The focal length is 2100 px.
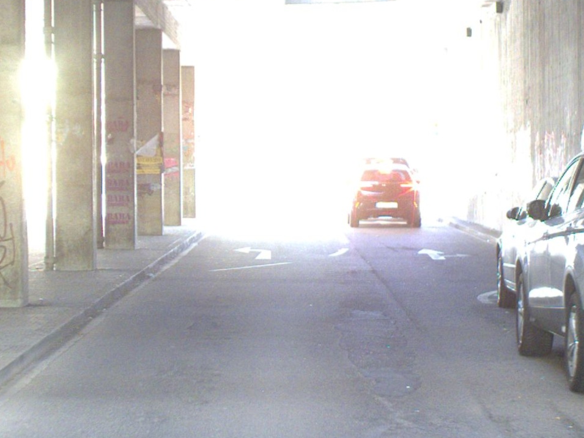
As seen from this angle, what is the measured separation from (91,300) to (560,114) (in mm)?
17978

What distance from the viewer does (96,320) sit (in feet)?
63.8

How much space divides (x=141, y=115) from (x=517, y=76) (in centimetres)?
1402

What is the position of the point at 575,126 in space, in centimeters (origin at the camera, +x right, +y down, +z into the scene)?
(488, -157, 3619)

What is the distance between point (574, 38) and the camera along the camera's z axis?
36002 mm

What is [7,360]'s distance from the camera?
49.0ft

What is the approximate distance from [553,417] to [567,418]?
0.30ft

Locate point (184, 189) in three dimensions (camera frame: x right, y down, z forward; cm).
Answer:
(-248, -67, 4861)

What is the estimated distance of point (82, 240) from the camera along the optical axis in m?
27.4

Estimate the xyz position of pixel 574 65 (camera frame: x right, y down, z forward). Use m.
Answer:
(4.85, -2.61, 36.03)

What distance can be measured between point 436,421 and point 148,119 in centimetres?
2216

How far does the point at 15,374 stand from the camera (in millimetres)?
14145

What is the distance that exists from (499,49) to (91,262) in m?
25.3

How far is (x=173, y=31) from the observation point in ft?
136

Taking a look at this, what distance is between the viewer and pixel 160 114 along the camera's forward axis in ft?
136

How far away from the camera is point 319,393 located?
45.9 feet

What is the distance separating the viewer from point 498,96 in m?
51.1
